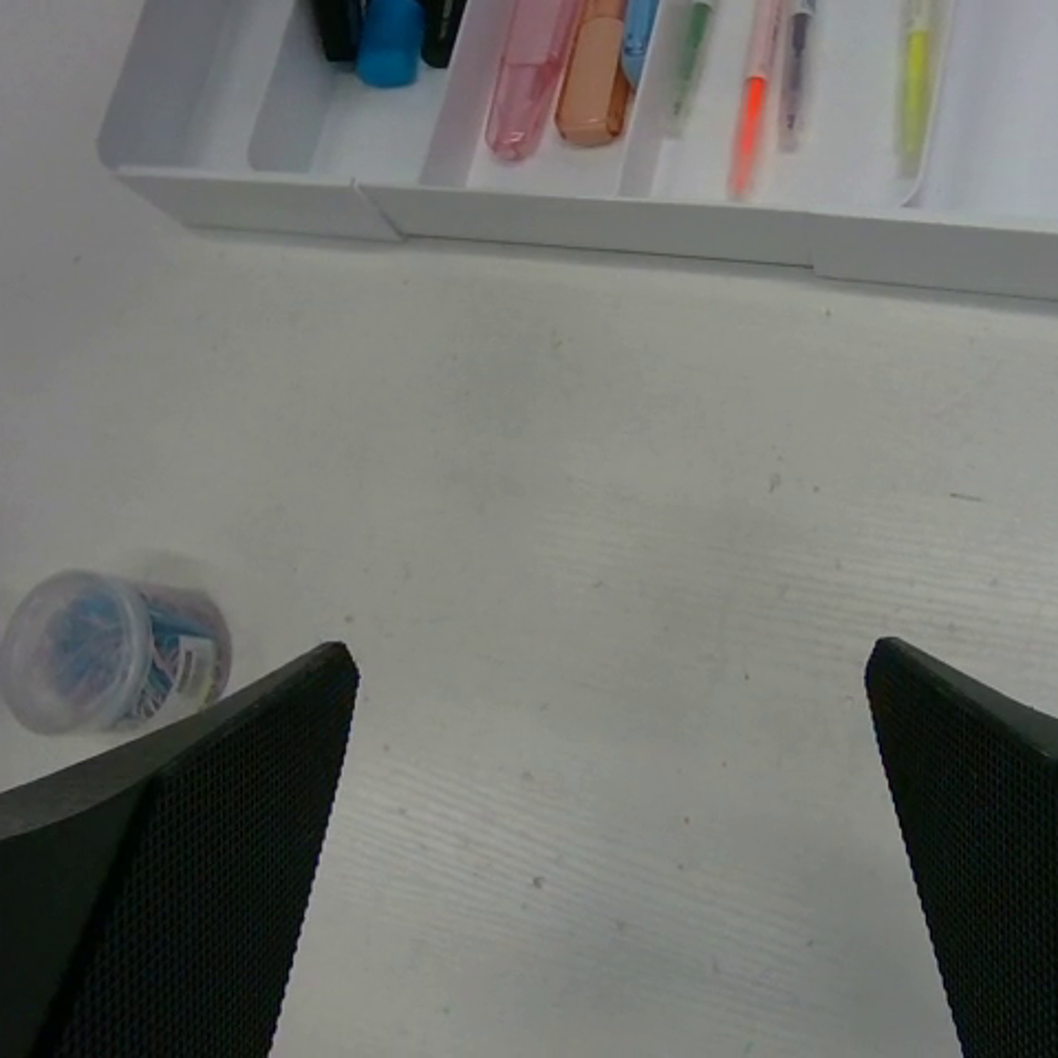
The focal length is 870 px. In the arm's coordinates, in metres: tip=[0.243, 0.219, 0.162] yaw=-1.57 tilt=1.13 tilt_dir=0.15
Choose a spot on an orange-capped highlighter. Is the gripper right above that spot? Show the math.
Orange-capped highlighter: at (594, 100)
Where the gripper would land: (746, 695)
Offset right in the image ≈ -0.049 m
Offset up in the image ≈ 0.227 m
Image right, in the arm's axes = (cos(yaw), sin(yaw)) = (cos(-1.57), sin(-1.57)) = (0.001, -1.000)
Image up, in the arm's axes = (-sin(yaw), cos(yaw)) = (1.000, 0.001)
Move = offset right × image right + offset up × image up = -0.049 × (0.001, -1.000) + 0.227 × (1.000, 0.001) = (0.227, 0.049) m
Target = tip + move = (0.243, 0.219) + (0.227, 0.049) = (0.470, 0.268) m
Distance to move = √(0.227² + 0.049²) = 0.232 m
Lined up (within 0.02 m)? 0.232 ≥ 0.02, so no
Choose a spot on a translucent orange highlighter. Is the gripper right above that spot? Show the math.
Translucent orange highlighter: at (765, 71)
Where the gripper would land: (746, 695)
Offset right in the image ≈ 0.017 m
Offset up in the image ≈ 0.231 m
Image right, in the arm's axes = (cos(yaw), sin(yaw)) = (cos(-1.57), sin(-1.57)) = (0.001, -1.000)
Image up, in the arm's axes = (-sin(yaw), cos(yaw)) = (1.000, 0.001)
Move = offset right × image right + offset up × image up = 0.017 × (0.001, -1.000) + 0.231 × (1.000, 0.001) = (0.231, -0.017) m
Target = tip + move = (0.243, 0.219) + (0.231, -0.017) = (0.474, 0.202) m
Distance to move = √(0.231² + (-0.017)²) = 0.232 m
Lined up (within 0.02 m)? 0.232 ≥ 0.02, so no
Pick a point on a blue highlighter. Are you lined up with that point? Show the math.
Blue highlighter: at (638, 54)
Where the gripper would land: (746, 695)
Offset right in the image ≈ -0.029 m
Offset up in the image ≈ 0.236 m
Image right, in the arm's axes = (cos(yaw), sin(yaw)) = (cos(-1.57), sin(-1.57)) = (0.001, -1.000)
Image up, in the arm's axes = (-sin(yaw), cos(yaw)) = (1.000, 0.001)
Move = offset right × image right + offset up × image up = -0.029 × (0.001, -1.000) + 0.236 × (1.000, 0.001) = (0.236, 0.029) m
Target = tip + move = (0.243, 0.219) + (0.236, 0.029) = (0.479, 0.248) m
Distance to move = √(0.236² + 0.029²) = 0.238 m
Lined up (within 0.02 m)? 0.238 ≥ 0.02, so no
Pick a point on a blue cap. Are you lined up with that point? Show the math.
Blue cap: at (397, 34)
Where the gripper would land: (746, 695)
Offset right in the image ≈ -0.136 m
Offset up in the image ≈ 0.278 m
Image right, in the arm's axes = (cos(yaw), sin(yaw)) = (cos(-1.57), sin(-1.57)) = (0.001, -1.000)
Image up, in the arm's axes = (-sin(yaw), cos(yaw)) = (1.000, 0.001)
Move = offset right × image right + offset up × image up = -0.136 × (0.001, -1.000) + 0.278 × (1.000, 0.001) = (0.278, 0.136) m
Target = tip + move = (0.243, 0.219) + (0.278, 0.136) = (0.521, 0.355) m
Distance to move = √(0.278² + 0.136²) = 0.309 m
Lined up (within 0.02 m)? 0.309 ≥ 0.02, so no
